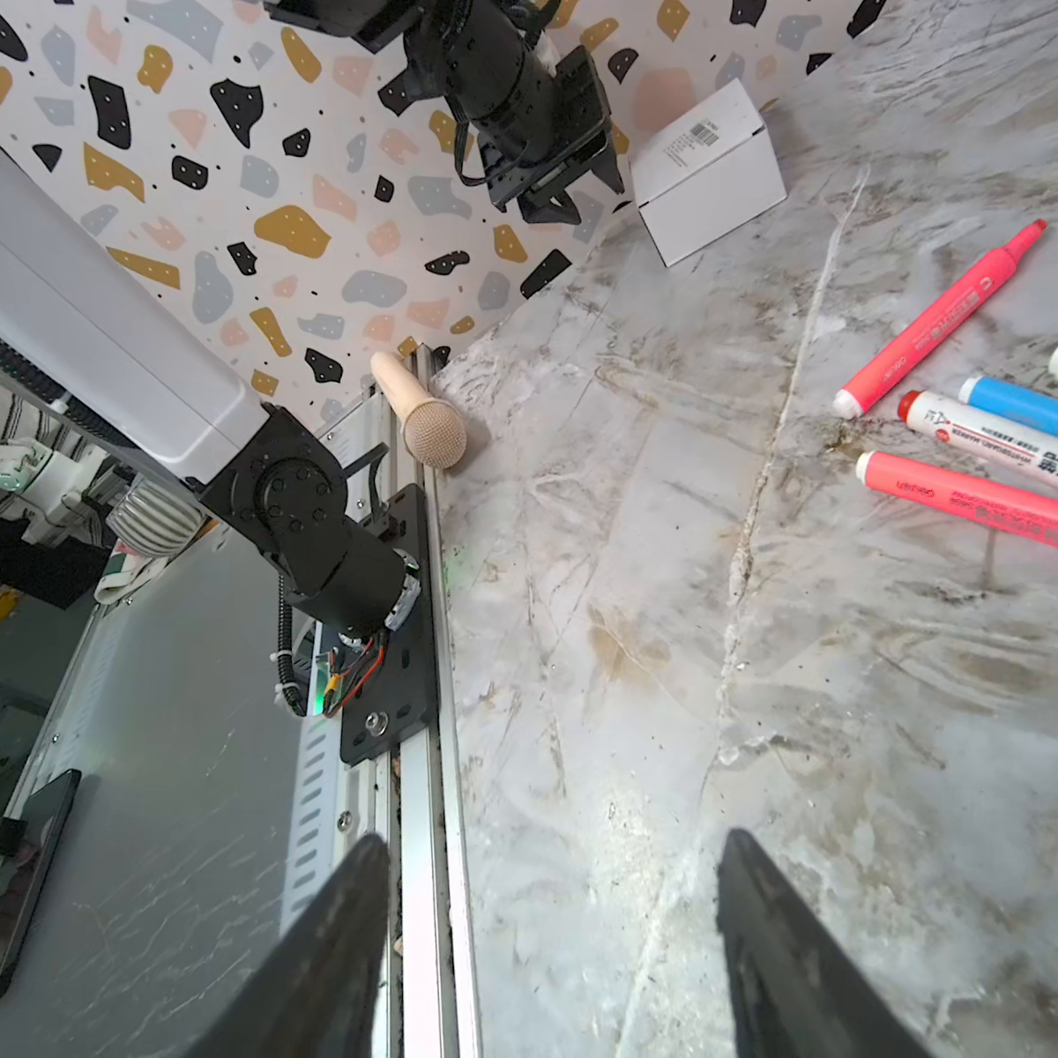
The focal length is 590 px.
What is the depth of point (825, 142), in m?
0.418
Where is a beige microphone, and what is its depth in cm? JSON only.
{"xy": [423, 412], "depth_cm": 44.9}
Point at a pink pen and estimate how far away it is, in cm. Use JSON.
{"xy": [1049, 517], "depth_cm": 20.9}
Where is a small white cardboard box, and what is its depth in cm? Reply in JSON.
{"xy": [710, 169], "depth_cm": 39.6}
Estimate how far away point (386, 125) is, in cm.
50.8
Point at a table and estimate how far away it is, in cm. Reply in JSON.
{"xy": [912, 778], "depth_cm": 20.3}
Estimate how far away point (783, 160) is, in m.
0.435
